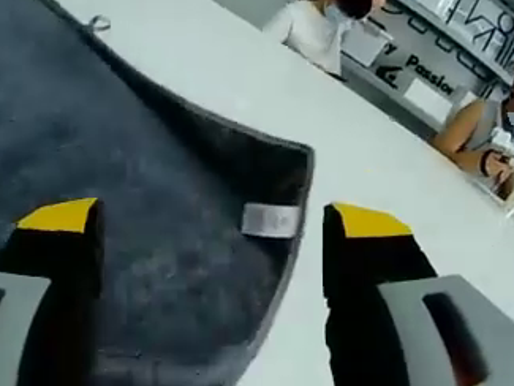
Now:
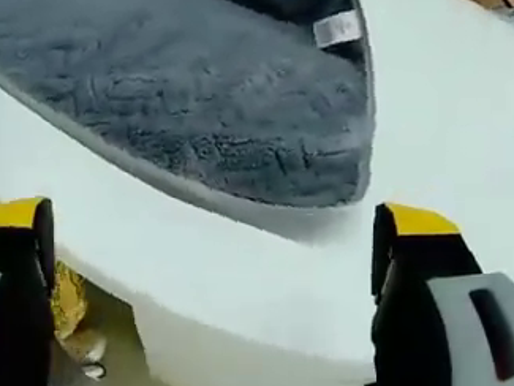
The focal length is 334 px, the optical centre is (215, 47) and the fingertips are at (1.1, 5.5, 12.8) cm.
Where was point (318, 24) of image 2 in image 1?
[252, 207]
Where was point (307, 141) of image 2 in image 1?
[163, 366]
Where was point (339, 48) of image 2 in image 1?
[265, 240]
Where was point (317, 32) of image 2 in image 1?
[247, 216]
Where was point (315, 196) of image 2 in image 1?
out of view
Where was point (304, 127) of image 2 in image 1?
[172, 346]
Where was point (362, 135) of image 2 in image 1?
[234, 367]
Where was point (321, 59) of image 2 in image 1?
[238, 251]
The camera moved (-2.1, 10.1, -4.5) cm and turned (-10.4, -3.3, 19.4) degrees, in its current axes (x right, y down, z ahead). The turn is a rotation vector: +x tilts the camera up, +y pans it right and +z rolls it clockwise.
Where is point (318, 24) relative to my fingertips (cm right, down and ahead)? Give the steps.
Match in image 1: (252, 207)
Lens distortion: too large to triangulate
Depth ≈ 35.9 cm
Right of the camera ≈ 11.6 cm
Down from the camera ≈ -2.6 cm
From the fingertips = (right, down, depth) - fingertips = (11.6, -2.6, 35.9) - (1.1, 5.5, 12.8) = (10.5, -8.1, 23.1) cm
If I closed now, would that point be between the fingertips? no
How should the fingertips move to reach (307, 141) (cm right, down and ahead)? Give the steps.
Match in image 1: (163, 366)
Lens distortion: too large to triangulate
Depth ≈ 20.5 cm
Right of the camera ≈ 6.0 cm
Down from the camera ≈ 6.1 cm
From the fingertips = (right, down, depth) - fingertips = (6.0, 6.1, 20.5) - (1.1, 5.5, 12.8) = (4.9, 0.6, 7.7) cm
If I closed now, would that point be between the fingertips? no
